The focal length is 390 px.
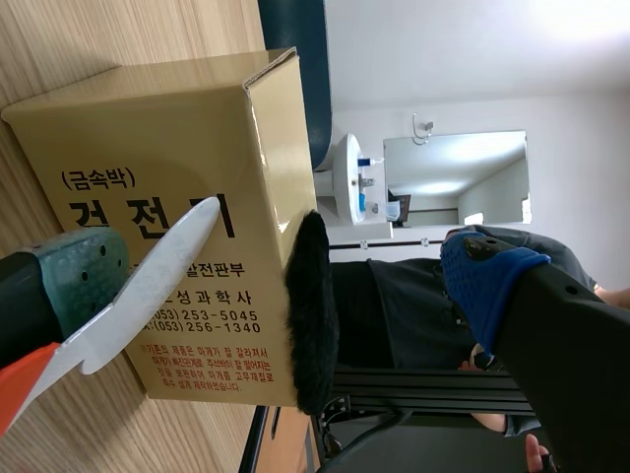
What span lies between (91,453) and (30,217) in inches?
4.80

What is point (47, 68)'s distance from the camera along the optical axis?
0.561ft

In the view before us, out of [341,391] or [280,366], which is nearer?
[280,366]

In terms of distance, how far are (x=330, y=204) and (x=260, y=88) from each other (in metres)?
2.467

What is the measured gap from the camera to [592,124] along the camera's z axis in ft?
8.075

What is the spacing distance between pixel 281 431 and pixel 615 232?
2.734m

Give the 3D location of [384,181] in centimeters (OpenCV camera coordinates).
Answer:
(43.4, -35.9, 264.4)

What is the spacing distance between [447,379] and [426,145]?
7.041 ft

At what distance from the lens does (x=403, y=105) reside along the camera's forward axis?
2.671m

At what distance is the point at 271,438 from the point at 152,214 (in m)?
0.407

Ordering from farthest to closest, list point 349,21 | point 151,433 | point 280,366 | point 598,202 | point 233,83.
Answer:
point 598,202 > point 349,21 > point 151,433 > point 280,366 > point 233,83

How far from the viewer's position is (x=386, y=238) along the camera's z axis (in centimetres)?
234.5

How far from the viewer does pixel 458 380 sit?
79.2 centimetres

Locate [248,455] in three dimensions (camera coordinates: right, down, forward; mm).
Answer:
(-75, 230, 396)

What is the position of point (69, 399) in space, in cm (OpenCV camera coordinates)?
(-11.8, 7.8, 17.9)

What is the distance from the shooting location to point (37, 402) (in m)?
0.163

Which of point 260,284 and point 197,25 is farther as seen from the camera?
point 197,25

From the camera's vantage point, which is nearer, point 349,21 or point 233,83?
point 233,83

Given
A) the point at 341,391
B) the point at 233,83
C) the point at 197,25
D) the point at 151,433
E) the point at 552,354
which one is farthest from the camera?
the point at 341,391

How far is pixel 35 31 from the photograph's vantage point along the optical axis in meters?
0.166

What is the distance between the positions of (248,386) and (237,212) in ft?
0.365

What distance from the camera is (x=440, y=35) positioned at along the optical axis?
6.120ft

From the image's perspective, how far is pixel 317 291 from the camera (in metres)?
0.183
